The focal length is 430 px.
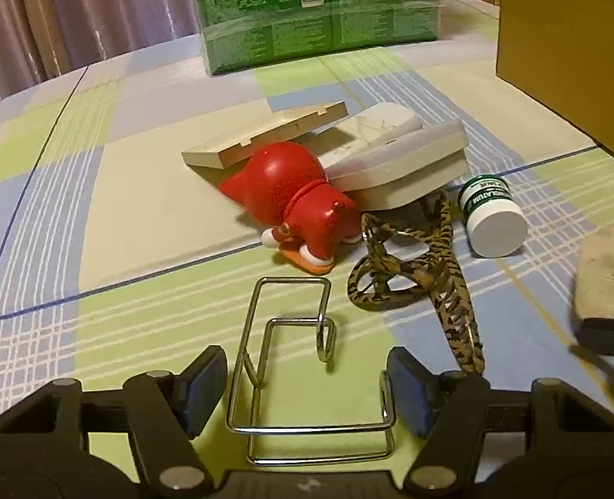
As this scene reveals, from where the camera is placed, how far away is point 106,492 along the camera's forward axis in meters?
0.052

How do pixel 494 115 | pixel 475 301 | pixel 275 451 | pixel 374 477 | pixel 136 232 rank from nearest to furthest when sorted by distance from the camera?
pixel 374 477 < pixel 275 451 < pixel 475 301 < pixel 136 232 < pixel 494 115

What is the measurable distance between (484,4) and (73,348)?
0.718 meters

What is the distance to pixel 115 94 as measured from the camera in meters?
0.411

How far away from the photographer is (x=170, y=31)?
1.194 meters

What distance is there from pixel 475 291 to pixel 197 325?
0.430 feet

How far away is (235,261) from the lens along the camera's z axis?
222 millimetres

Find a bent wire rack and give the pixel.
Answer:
(313,431)

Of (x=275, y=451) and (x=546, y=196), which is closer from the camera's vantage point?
(x=275, y=451)

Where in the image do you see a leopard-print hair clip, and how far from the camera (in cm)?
(412, 282), 19.7 cm

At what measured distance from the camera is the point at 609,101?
0.802ft

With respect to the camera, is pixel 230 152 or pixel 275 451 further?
pixel 230 152

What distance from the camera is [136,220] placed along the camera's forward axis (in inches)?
9.99

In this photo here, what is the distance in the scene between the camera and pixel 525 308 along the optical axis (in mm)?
181

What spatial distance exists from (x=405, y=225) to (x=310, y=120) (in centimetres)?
8.2

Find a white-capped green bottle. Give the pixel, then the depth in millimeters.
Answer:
(492, 214), 189 millimeters

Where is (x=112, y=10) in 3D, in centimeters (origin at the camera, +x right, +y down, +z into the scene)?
(-59.8, -73.5, 107.5)

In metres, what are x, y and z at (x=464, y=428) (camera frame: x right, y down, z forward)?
(0.030, 0.035, 0.074)

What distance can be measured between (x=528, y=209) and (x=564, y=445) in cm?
19.6

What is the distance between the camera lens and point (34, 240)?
251 mm
